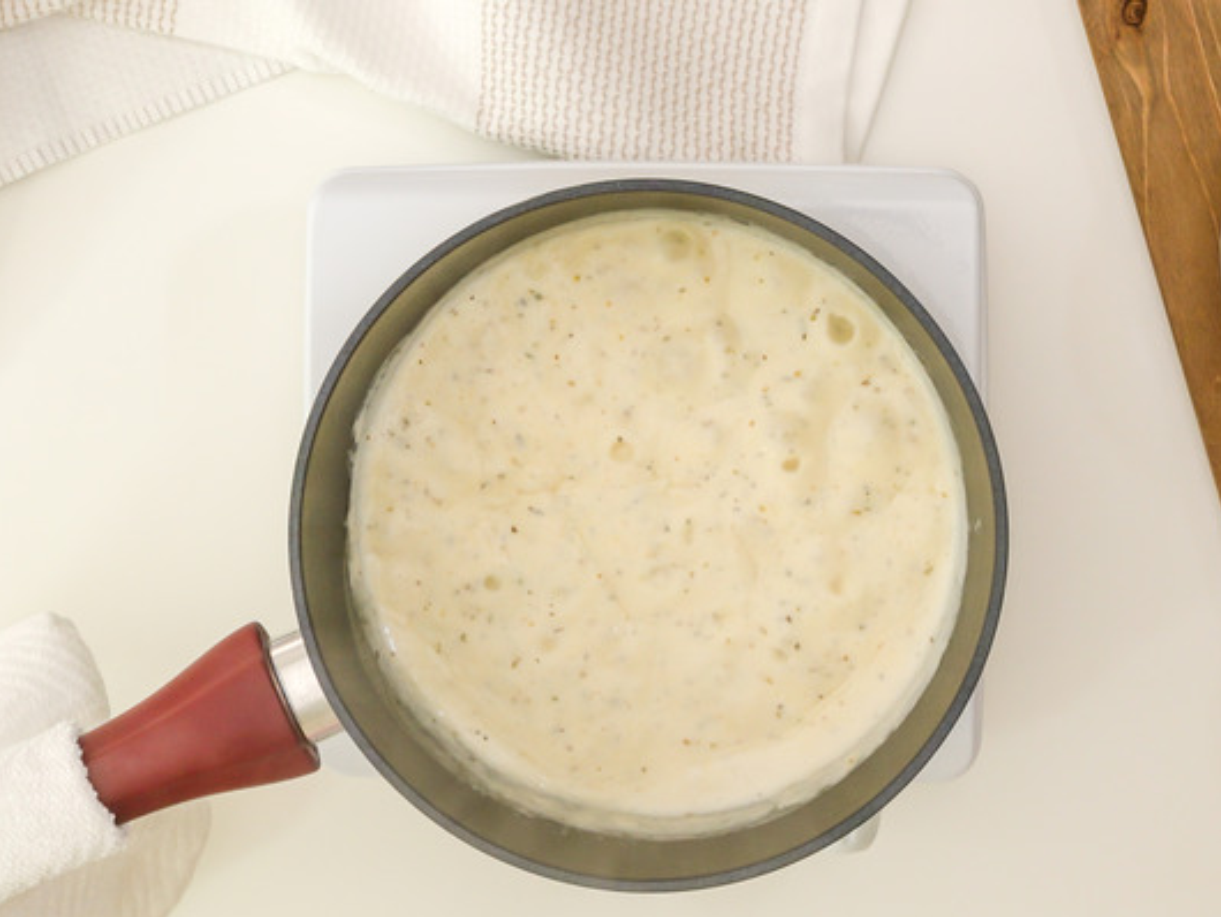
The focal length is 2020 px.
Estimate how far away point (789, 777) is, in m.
0.574
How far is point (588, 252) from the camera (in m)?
0.563
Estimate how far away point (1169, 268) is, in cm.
65.3
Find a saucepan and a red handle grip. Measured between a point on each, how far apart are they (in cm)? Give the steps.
Saucepan: pixel (351, 692), depth ≈ 53.6 cm
Red handle grip: pixel (199, 733), depth ≈ 52.3 cm
Offset across the image ≈ 3.8 cm
Depth offset = 53.6 − 52.3 = 1.3 cm
Total distance = √(offset across the image² + depth offset²) = √(3.8² + 1.3²) = 4.0 cm
